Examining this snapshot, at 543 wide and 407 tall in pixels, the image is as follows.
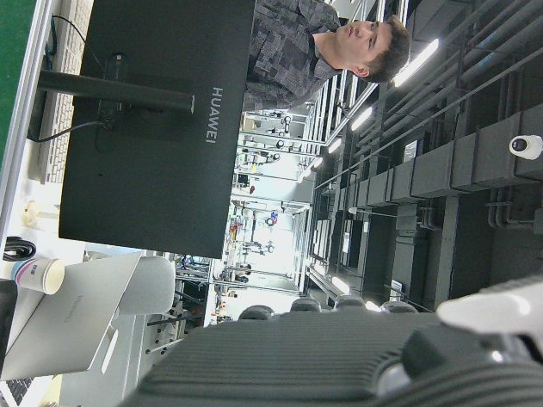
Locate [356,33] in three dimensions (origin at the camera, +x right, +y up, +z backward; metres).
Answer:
(0.258, 0.514, -1.214)

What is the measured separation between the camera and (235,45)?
0.741 metres

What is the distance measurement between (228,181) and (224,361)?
26.03 inches

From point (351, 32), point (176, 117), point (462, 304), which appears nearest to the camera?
point (462, 304)

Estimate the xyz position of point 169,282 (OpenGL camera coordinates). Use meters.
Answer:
(-0.335, -0.259, -1.304)

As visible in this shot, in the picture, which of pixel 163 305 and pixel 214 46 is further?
pixel 163 305

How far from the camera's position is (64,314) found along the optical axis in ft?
2.756

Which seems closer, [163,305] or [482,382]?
[482,382]

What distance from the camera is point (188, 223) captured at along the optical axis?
29.25 inches

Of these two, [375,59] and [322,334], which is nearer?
[322,334]

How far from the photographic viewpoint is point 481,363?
2.72 inches

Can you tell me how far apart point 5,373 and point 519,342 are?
931 millimetres

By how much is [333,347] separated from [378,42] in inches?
49.59

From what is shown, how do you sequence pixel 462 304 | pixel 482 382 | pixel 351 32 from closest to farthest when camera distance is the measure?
pixel 482 382, pixel 462 304, pixel 351 32

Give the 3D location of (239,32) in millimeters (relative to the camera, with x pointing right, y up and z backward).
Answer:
(-59, 317, -741)

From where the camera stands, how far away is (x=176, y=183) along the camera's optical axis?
74.1cm

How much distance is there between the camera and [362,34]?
120.8 cm

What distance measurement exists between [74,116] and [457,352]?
79.2cm

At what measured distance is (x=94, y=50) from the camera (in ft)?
2.455

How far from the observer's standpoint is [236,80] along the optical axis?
74.2 centimetres

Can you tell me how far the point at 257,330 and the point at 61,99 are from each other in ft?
2.803

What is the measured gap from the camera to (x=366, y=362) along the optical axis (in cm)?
8.8

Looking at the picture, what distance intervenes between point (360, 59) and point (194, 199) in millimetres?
784
